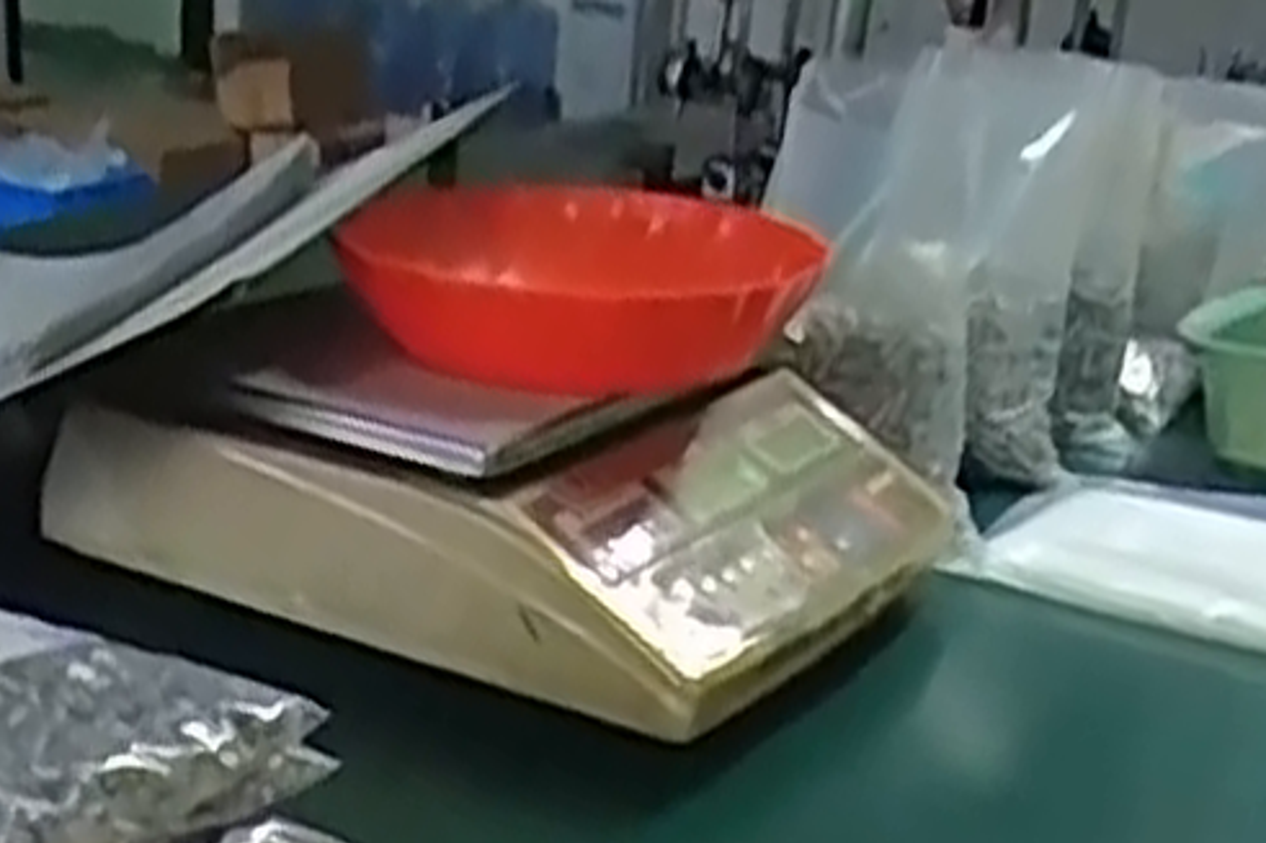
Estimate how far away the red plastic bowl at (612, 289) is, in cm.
85.2
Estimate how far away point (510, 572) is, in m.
0.81
